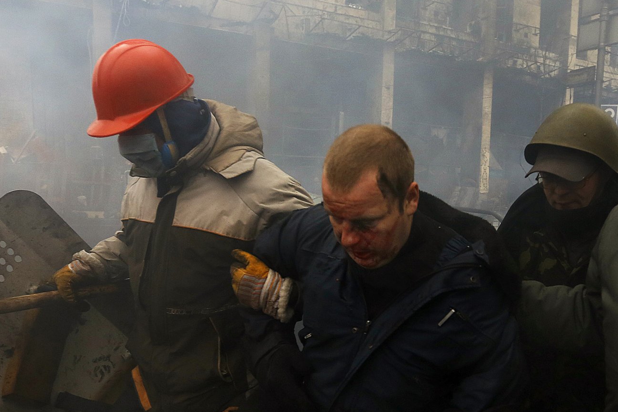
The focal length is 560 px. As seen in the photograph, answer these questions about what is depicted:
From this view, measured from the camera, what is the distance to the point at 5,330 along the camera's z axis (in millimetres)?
3427

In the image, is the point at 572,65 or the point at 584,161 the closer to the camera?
the point at 584,161

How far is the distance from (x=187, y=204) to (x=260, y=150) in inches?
21.1

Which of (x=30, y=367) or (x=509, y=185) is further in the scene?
(x=509, y=185)

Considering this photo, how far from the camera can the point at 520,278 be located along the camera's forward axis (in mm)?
1947

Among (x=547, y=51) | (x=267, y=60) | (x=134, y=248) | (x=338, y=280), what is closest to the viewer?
(x=338, y=280)

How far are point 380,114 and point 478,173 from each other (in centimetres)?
546

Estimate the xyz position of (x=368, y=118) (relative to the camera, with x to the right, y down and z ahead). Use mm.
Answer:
(2706, -3750, 24762)

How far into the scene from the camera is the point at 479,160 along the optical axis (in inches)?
995

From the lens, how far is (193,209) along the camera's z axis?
278 centimetres

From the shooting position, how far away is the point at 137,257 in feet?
9.76

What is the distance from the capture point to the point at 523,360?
6.15 feet

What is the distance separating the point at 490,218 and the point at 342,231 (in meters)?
12.0

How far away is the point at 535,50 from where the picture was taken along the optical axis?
2643 cm

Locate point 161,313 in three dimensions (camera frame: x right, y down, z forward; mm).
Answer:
(-671, 516, 2746)

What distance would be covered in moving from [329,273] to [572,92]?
3108 centimetres

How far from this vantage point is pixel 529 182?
26622 mm

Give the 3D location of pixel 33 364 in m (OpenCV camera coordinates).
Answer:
(-1.50, 0.90, 3.35)

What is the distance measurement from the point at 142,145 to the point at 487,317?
5.92 ft

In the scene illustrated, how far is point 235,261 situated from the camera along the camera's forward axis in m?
2.70

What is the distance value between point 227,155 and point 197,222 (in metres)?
0.38

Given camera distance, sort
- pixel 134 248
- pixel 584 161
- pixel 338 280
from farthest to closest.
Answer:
pixel 134 248 → pixel 584 161 → pixel 338 280

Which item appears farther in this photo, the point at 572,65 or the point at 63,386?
the point at 572,65
